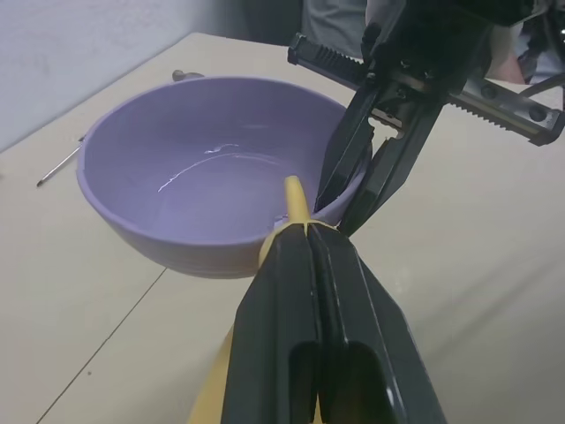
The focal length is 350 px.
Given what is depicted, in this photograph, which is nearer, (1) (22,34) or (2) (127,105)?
(2) (127,105)

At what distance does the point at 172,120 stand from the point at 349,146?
0.111m

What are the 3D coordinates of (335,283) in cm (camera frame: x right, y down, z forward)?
(1.0, 1.3, 6.6)

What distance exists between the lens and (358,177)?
0.134 meters

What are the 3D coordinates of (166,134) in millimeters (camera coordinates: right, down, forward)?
(-66, -45, 198)

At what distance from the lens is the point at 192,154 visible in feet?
0.685

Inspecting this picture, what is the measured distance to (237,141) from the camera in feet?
0.709

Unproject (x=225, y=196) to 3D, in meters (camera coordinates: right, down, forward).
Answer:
(-0.032, -0.010, 0.197)

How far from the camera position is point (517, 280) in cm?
33.2

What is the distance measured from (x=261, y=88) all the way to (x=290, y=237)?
0.147 metres

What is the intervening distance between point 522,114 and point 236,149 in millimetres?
147

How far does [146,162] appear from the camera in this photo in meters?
0.192

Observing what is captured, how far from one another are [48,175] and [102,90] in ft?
0.782

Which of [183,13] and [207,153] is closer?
[207,153]

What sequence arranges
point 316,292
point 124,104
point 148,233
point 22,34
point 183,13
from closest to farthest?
1. point 316,292
2. point 148,233
3. point 124,104
4. point 22,34
5. point 183,13

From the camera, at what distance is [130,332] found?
315 millimetres

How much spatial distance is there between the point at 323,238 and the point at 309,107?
0.132 meters

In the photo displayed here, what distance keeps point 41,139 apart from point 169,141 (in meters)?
0.487

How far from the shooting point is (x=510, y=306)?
0.316m

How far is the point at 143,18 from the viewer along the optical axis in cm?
65.9

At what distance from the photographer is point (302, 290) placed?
6.4 cm

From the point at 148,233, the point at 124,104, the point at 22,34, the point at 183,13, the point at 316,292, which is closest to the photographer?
the point at 316,292

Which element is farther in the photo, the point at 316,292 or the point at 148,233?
the point at 148,233
